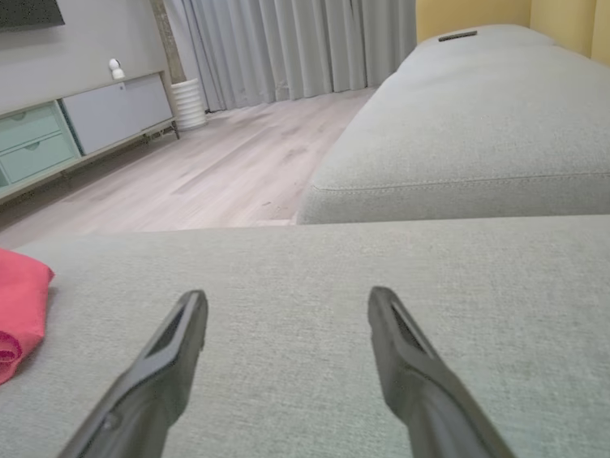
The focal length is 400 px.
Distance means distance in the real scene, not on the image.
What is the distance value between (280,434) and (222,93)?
417.3 cm

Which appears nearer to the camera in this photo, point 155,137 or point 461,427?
point 461,427

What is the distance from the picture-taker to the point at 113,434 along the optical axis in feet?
0.20

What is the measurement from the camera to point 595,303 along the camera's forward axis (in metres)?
0.20

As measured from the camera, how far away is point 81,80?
266.7cm

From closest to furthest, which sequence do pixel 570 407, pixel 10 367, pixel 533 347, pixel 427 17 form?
pixel 570 407
pixel 533 347
pixel 10 367
pixel 427 17

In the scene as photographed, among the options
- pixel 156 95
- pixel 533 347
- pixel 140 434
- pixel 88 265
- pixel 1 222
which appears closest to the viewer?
pixel 140 434

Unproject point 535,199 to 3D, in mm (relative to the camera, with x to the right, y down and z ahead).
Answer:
(264, -33, 476)

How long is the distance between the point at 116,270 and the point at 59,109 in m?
2.22

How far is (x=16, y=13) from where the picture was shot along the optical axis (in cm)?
218.8

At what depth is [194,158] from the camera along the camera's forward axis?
2408 mm

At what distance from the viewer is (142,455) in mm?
62

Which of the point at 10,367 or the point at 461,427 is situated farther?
the point at 10,367

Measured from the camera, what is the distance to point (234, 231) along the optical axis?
40.2cm

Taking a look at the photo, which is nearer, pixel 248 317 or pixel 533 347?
pixel 533 347

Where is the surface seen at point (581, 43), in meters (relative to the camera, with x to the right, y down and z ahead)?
(0.857, -0.574, 1.323)

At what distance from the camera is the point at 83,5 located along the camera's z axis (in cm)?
272.3

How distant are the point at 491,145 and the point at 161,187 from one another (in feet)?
5.70

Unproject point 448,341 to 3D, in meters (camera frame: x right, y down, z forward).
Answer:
(0.068, 0.053, 0.188)

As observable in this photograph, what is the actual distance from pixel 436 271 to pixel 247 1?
391.5 centimetres

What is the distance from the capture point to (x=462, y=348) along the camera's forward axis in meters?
0.18

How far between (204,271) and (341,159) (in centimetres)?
36.3

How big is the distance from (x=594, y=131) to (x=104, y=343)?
1.879 ft
